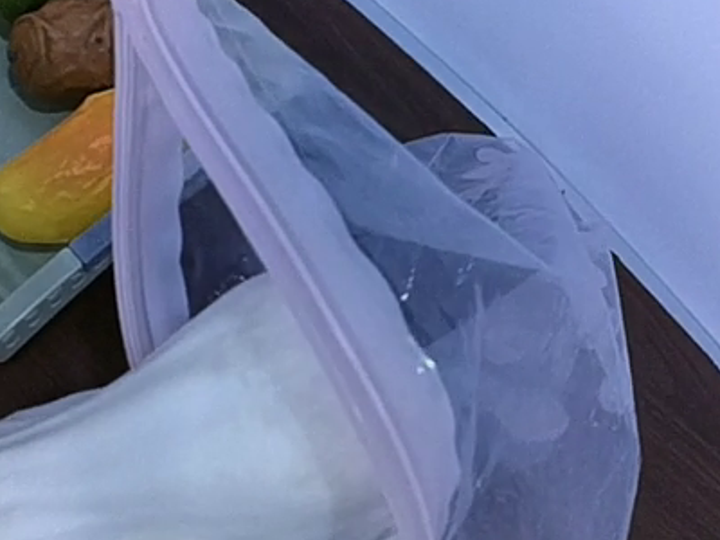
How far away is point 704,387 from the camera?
0.442 meters

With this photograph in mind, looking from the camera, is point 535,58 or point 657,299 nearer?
point 535,58

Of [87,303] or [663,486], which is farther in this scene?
[663,486]

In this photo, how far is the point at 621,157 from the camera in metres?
0.421

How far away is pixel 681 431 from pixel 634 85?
0.870ft

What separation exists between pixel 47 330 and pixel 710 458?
18.90 inches

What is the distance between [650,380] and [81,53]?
0.439 meters

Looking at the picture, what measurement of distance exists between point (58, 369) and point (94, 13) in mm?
187

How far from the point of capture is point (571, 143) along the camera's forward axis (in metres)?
0.441

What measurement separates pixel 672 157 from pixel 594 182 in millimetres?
72

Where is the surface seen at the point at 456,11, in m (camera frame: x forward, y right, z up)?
(0.422, 0.068, 0.192)

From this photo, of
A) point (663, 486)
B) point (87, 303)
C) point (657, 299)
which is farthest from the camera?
point (657, 299)

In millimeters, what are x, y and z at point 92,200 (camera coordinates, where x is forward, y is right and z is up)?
(278, -130, 34)

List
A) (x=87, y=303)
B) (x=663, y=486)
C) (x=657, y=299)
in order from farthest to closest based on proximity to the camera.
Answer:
(x=657, y=299)
(x=663, y=486)
(x=87, y=303)

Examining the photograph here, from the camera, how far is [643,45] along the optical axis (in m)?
0.352

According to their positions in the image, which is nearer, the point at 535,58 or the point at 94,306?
the point at 94,306

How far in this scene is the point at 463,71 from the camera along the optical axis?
17.96 inches

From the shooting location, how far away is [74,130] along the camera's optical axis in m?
0.276

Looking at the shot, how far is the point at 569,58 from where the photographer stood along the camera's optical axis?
393 millimetres

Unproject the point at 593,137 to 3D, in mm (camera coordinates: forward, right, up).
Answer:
(427, 173, 100)

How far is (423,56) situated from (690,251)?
26.2cm

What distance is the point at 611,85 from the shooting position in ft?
1.272

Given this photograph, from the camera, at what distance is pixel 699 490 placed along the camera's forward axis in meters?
0.408
